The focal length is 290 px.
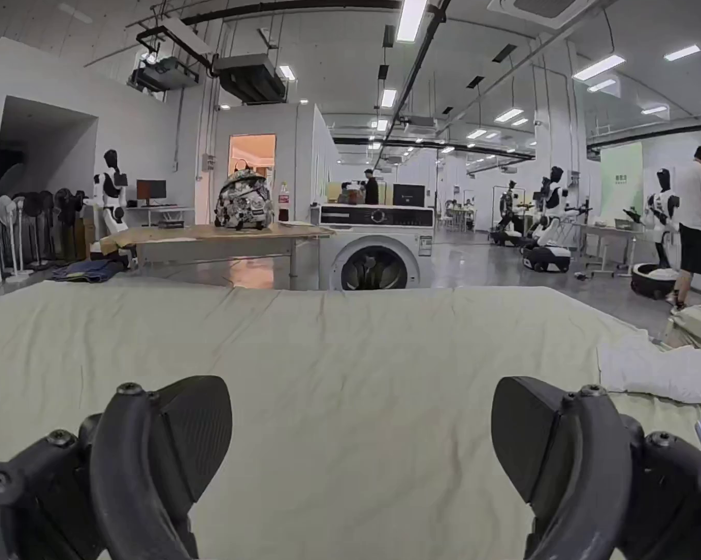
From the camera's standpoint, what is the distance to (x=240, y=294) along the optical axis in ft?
2.93

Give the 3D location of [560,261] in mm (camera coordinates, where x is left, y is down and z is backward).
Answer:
(-2983, -176, -3485)

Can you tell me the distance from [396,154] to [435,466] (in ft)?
27.21

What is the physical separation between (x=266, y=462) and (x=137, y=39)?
5862 millimetres

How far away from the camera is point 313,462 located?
31.6 cm

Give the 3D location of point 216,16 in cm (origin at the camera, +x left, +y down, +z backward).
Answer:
(201.5, -372.5, -276.2)

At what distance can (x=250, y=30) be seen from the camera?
195.42 inches

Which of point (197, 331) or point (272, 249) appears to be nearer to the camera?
point (197, 331)

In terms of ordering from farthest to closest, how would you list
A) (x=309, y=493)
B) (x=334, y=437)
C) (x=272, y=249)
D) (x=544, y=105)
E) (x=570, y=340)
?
(x=544, y=105) > (x=272, y=249) > (x=570, y=340) > (x=334, y=437) > (x=309, y=493)

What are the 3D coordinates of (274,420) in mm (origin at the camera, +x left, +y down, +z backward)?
(108, 202, -384)

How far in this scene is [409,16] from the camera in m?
2.72

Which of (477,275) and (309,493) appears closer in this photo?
(309,493)

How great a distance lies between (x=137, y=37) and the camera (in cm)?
278.5

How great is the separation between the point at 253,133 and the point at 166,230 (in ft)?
18.93

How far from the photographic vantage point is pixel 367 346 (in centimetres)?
60.2

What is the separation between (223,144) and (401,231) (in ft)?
20.29

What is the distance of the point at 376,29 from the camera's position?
519.6 cm

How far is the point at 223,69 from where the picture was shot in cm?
412.5

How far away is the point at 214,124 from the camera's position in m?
5.66

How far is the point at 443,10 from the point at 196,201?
5.75 metres

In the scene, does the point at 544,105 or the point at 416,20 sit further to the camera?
the point at 544,105

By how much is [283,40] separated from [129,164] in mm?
4810

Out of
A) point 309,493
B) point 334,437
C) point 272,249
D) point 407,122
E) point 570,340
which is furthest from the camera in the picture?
point 407,122
